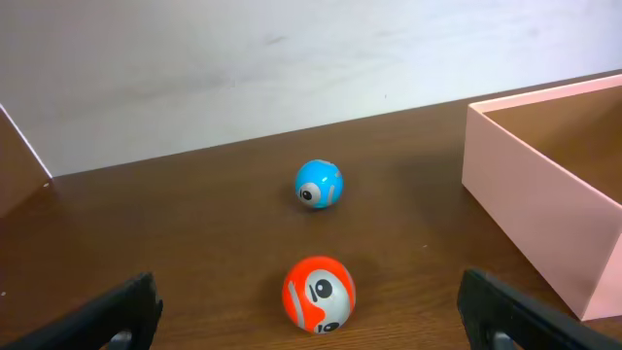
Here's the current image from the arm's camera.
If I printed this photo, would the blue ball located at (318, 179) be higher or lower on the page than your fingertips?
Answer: Higher
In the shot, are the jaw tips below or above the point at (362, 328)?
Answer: Above
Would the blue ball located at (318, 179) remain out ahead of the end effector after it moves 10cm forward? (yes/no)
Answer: Yes
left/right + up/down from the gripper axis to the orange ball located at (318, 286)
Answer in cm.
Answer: Right 0.5cm, down 10.1cm
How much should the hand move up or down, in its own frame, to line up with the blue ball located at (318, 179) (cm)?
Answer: Down 9.4cm
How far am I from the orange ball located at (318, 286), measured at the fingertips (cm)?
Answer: 14.2cm
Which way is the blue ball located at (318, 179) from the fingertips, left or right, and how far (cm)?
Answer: Right 0.7cm
